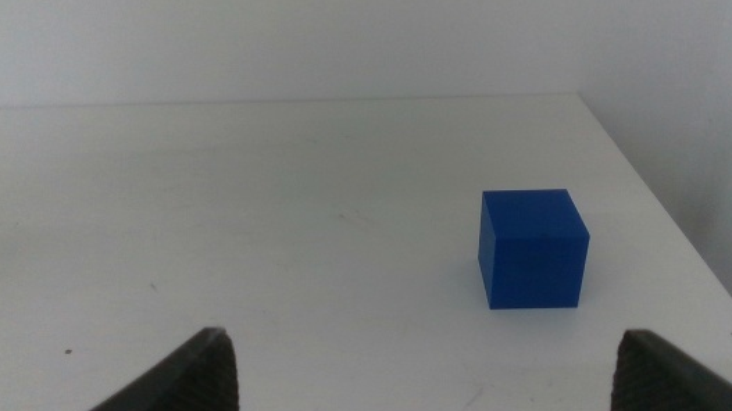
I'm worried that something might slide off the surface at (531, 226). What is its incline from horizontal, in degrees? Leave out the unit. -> 2
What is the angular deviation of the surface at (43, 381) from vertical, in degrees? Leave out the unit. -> 90
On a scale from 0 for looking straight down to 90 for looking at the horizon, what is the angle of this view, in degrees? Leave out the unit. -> 58
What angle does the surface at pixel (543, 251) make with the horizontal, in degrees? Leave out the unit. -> 88
